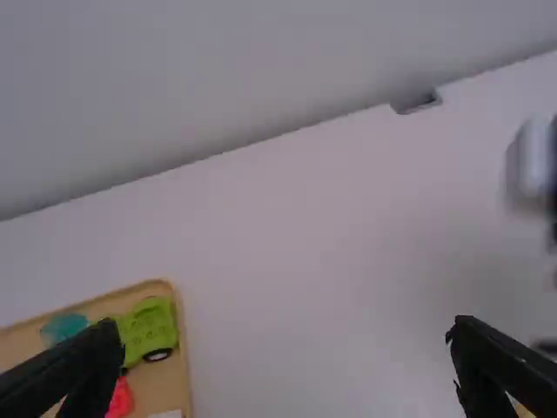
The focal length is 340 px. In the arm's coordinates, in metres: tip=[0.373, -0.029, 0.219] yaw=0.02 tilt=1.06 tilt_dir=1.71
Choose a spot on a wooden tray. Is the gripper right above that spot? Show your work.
Wooden tray: pixel (159, 385)
Going straight down, the gripper lands at: (345, 407)
Gap right in the picture ≈ -0.181 m
Gap up in the picture ≈ 0.022 m
Picture right, in the arm's axes = (cos(yaw), sin(yaw)) = (cos(0.02), sin(0.02)) = (1.000, 0.020)
Picture up, in the arm's axes = (-sin(yaw), cos(yaw)) = (-0.020, 1.000)
Move = gap right · picture right + gap up · picture up = -0.181 · (1.000, 0.020) + 0.022 · (-0.020, 1.000) = (-0.181, 0.018) m
Goal = tip + move = (0.373, -0.029) + (-0.181, 0.018) = (0.192, -0.011) m
Distance to move = √((-0.181)² + 0.018²) = 0.182 m
Lined up (within 0.02 m)? 0.182 ≥ 0.02, so no
